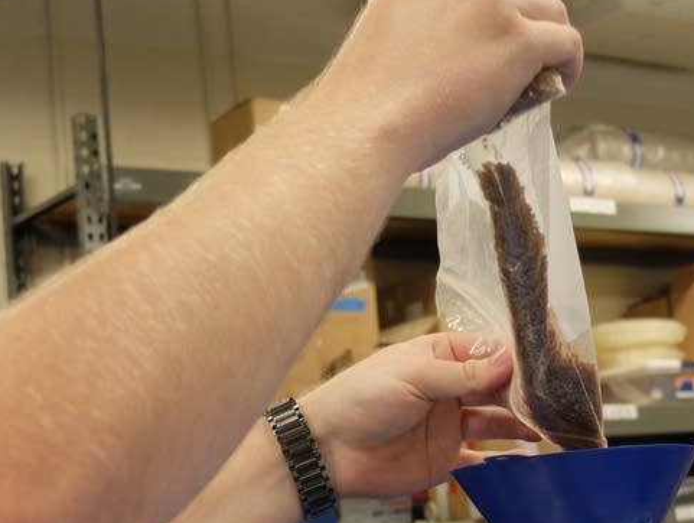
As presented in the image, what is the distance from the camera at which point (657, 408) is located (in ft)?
8.69

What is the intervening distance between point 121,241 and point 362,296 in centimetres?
190

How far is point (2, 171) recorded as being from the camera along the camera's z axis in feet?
8.42

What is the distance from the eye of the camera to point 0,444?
447mm

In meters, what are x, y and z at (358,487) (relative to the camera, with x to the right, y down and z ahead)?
(0.01, 0.20, 1.07)

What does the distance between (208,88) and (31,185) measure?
1.70 ft

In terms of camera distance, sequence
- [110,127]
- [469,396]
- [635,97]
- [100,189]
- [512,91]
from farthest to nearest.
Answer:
[635,97], [110,127], [100,189], [469,396], [512,91]

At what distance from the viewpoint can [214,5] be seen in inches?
117

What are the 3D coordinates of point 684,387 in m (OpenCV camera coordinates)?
(0.77, 0.29, 2.79)

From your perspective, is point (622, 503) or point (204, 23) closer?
point (622, 503)

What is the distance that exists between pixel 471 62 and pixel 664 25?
2681 millimetres

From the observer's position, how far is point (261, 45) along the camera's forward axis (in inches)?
118

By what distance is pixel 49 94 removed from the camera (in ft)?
8.86

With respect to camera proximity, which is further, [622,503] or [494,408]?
[494,408]

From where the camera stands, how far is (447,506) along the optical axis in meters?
2.42

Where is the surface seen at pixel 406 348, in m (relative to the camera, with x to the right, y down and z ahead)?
(0.05, 0.08, 1.06)

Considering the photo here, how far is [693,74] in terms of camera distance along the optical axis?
3.79 m

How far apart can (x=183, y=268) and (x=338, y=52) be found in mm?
198

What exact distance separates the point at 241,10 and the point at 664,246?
131 cm

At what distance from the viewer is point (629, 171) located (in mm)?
2934

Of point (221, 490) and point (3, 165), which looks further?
point (3, 165)

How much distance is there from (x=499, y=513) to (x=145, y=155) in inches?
80.1

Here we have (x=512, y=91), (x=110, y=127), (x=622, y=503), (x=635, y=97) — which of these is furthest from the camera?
(x=635, y=97)
